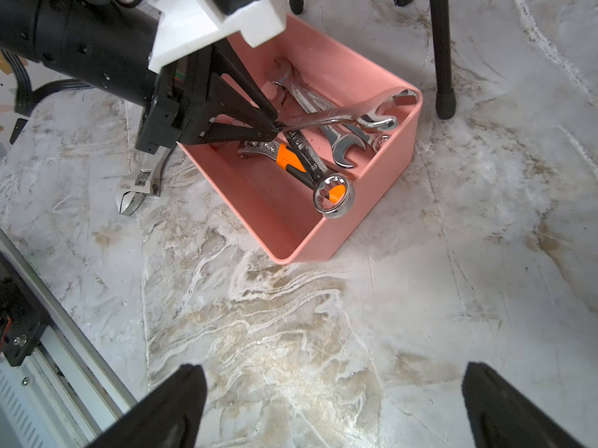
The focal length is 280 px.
What is the forward (approach-axis) distance from the jaw tips to the storage box located at (266,197) (cm)? Just the number. -> 22.6
How far do I need to slide sideways to line up with the storage box located at (266,197) (cm)? -> 8.1 left
